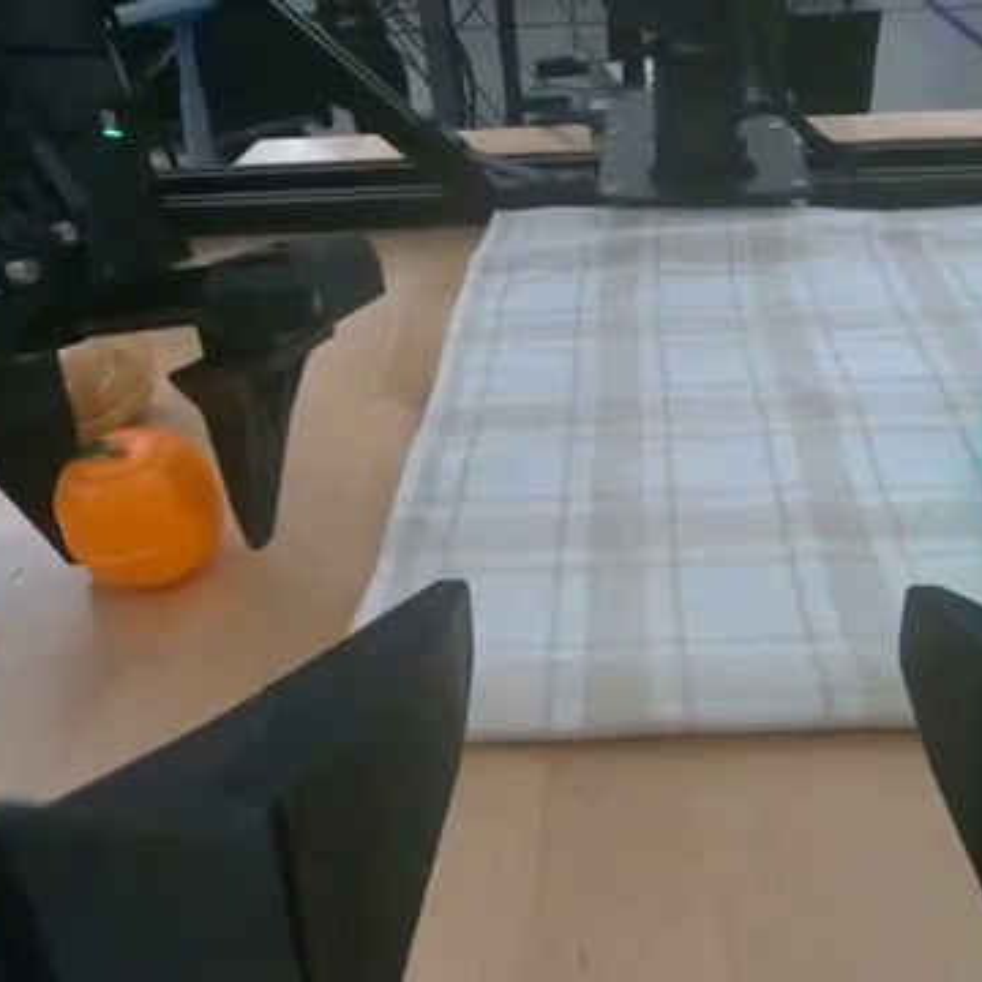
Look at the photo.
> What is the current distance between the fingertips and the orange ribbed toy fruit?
roughly 25.0 cm
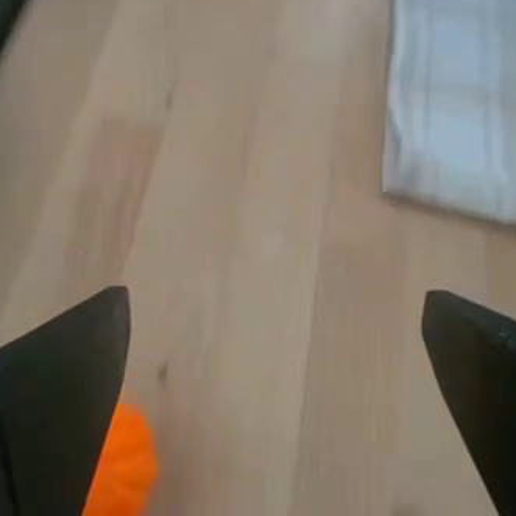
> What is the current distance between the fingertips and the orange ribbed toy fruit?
roughly 10.7 cm
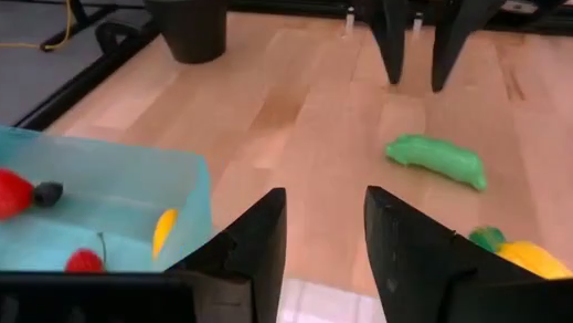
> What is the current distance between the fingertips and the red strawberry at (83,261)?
roughly 22.5 cm
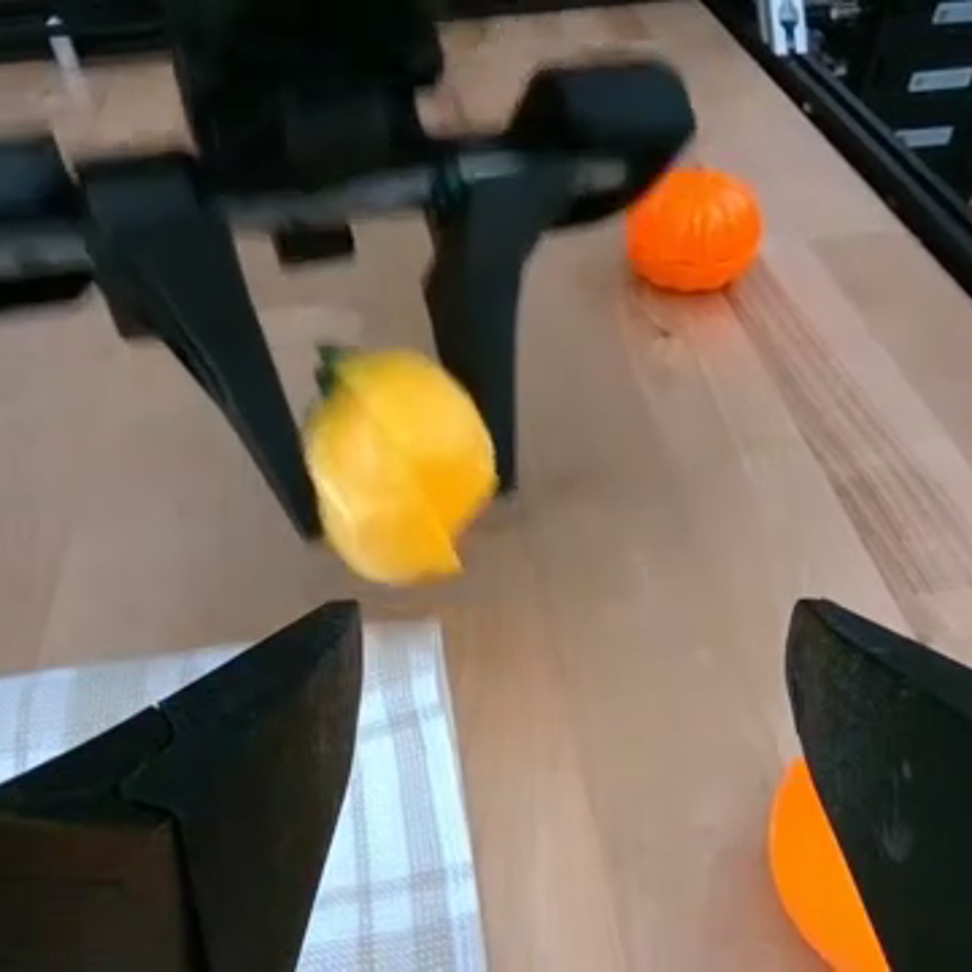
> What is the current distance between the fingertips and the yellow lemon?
roughly 8.7 cm
